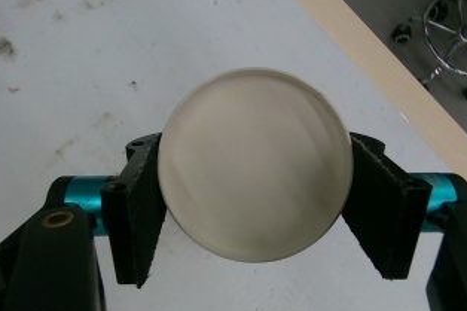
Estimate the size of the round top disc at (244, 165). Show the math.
True size ≈ 5.8 cm
Edge pixels: (158, 165), (351, 165)
Size in the image = 351 - 158 = 193 px
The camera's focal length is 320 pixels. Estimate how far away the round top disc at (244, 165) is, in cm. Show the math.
Distance = focal length × true size / size in the image = 320 × 5.8 / 193 = 9.6 cm
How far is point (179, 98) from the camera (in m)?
0.39
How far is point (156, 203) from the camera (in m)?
0.10
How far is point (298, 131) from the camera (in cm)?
9.9
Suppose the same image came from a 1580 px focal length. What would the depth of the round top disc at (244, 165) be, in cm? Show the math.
Distance = focal length × true size / size in the image = 1580 × 5.8 / 193 = 47.5 cm
